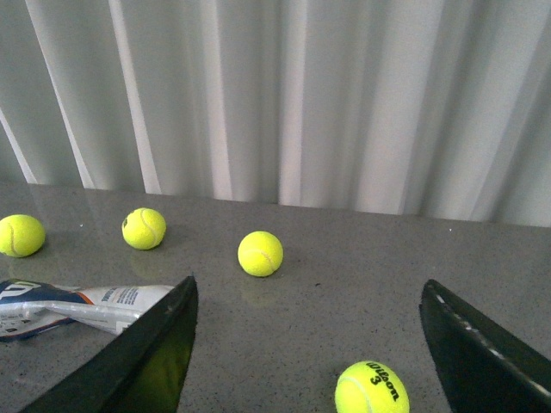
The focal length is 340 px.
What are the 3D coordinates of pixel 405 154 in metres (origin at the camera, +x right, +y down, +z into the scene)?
(0.237, -0.104, 0.628)

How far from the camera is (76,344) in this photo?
0.409m

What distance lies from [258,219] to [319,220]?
11.8 centimetres

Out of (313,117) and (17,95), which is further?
(17,95)

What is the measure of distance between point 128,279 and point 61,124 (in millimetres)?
415

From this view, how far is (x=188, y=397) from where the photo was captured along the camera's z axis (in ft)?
1.167

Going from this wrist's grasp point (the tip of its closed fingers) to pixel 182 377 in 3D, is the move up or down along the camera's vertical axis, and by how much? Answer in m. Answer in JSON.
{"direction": "down", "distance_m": 0.023}

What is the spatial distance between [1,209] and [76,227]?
0.611 feet

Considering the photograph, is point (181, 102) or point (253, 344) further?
point (181, 102)

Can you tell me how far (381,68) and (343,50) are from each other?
2.74 inches

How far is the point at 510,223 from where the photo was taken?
69.3 centimetres

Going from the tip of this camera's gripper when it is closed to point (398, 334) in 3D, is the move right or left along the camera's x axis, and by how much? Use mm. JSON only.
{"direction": "right", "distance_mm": 146}

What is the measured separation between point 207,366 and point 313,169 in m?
0.406

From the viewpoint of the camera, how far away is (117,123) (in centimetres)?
69.2

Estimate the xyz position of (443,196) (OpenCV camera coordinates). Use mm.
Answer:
(334, -28, 680)

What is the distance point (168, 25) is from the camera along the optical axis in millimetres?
578

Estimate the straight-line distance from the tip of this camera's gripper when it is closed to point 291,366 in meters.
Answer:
0.327

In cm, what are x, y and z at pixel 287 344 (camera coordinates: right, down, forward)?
(1.3, 16.2, 41.4)

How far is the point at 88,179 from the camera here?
73.9 cm

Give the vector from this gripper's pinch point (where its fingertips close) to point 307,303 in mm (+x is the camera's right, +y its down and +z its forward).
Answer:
(36, 105, 373)

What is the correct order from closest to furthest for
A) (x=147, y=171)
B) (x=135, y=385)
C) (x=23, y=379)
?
(x=135, y=385)
(x=23, y=379)
(x=147, y=171)

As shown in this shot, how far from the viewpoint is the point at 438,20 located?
508 millimetres

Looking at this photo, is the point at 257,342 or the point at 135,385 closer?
the point at 135,385

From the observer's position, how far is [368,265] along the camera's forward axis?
1.791 ft

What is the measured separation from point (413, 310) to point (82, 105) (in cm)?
67.7

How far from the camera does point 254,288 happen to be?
1.629 ft

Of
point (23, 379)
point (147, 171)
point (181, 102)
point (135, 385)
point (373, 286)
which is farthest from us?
point (147, 171)
